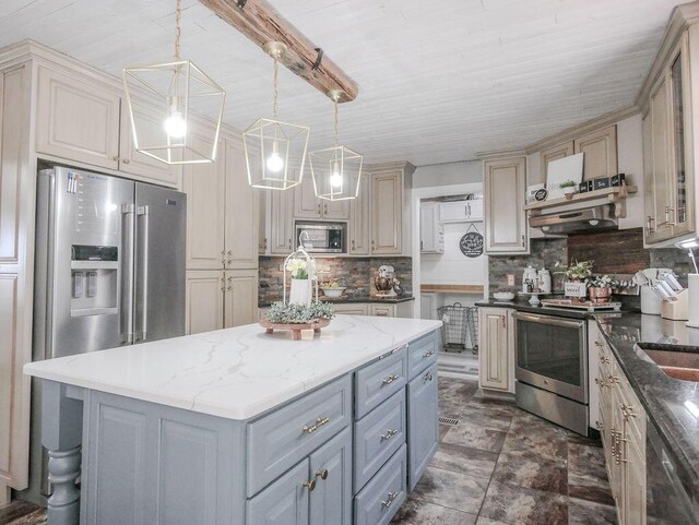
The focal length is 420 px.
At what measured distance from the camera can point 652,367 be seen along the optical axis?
1.46 m

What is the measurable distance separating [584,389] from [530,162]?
7.13 feet

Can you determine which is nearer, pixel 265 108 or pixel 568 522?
pixel 568 522

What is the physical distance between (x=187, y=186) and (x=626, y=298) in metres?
3.62

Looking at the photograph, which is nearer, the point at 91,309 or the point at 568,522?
the point at 568,522

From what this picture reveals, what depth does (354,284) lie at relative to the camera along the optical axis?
5.17 meters

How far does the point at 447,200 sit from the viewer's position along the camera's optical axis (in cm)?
656

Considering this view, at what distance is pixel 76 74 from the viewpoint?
2461 millimetres

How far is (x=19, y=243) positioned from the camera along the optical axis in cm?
225

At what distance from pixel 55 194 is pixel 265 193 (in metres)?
2.28

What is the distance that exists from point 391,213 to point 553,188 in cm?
178

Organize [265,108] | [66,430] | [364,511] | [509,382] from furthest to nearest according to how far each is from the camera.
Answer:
1. [509,382]
2. [265,108]
3. [364,511]
4. [66,430]

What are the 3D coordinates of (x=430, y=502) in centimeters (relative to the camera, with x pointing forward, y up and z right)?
(223, -128, 44)

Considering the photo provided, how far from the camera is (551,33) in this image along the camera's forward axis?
7.13 ft

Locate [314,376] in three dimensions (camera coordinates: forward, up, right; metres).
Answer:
(1.35, -0.37, -0.12)

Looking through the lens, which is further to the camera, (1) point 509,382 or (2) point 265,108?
(1) point 509,382

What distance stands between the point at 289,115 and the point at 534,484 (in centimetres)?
305

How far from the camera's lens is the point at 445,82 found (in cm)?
274

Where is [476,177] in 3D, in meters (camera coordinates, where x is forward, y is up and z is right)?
(4.68, 0.95, 1.43)

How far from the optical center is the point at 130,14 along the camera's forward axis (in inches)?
80.3

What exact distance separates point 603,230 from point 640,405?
2.76 m

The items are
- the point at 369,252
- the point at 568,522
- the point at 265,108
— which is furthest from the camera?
the point at 369,252

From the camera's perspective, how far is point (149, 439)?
1.24 metres
